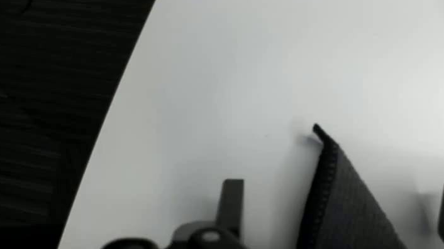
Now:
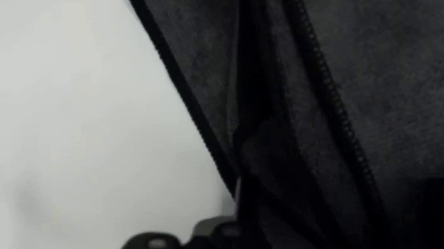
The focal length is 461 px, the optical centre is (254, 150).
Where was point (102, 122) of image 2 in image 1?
out of view
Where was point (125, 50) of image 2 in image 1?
out of view
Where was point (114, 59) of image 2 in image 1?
out of view
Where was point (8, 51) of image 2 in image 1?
out of view
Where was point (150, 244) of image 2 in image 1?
on the gripper
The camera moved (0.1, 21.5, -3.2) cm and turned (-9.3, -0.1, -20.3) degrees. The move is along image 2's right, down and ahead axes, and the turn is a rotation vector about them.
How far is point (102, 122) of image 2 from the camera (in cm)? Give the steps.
In image 1: out of view, so can't triangulate
Depth by eye ≈ 23.7 cm
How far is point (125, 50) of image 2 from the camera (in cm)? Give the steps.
In image 1: out of view, so can't triangulate
Depth by eye ≈ 23.6 cm
